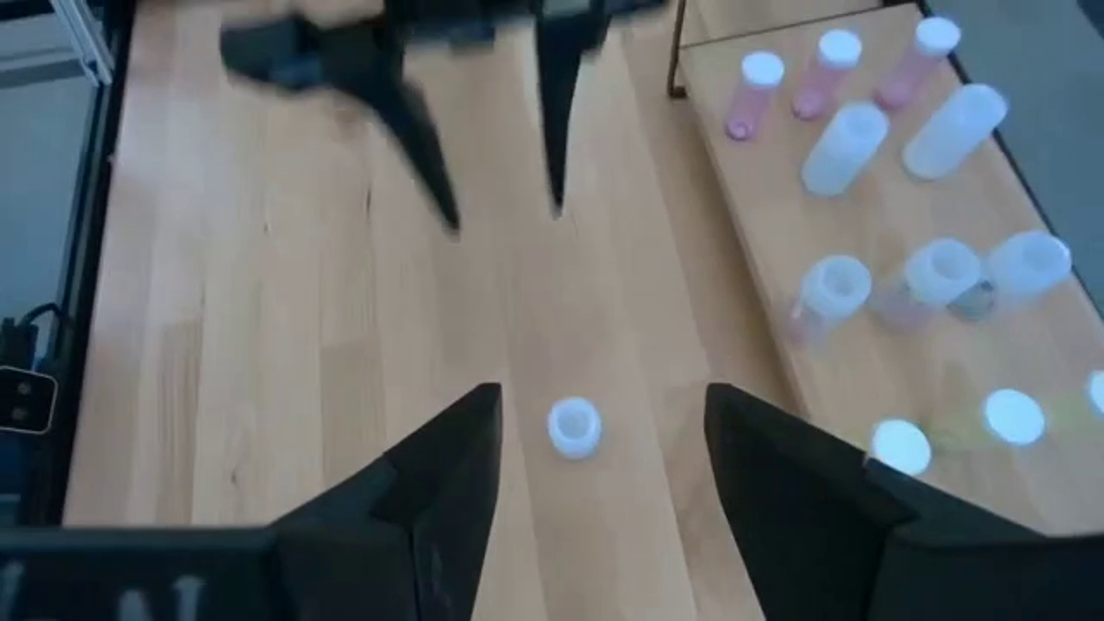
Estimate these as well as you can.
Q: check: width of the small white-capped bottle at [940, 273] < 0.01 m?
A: no
